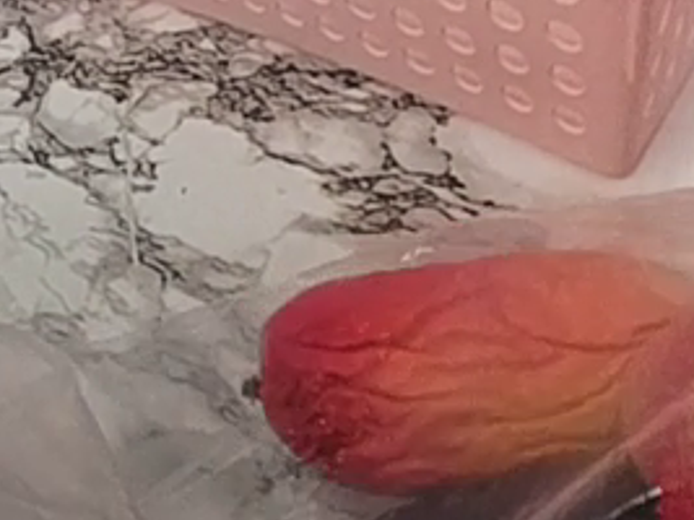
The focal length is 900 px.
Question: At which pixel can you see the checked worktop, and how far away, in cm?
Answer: Not in this picture

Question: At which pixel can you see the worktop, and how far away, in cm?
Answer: x=22, y=139, 29.2cm

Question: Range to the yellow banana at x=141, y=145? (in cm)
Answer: Not in frame

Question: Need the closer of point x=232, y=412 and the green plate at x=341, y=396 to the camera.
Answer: Not in frame

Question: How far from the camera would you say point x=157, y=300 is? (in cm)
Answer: 24.7cm

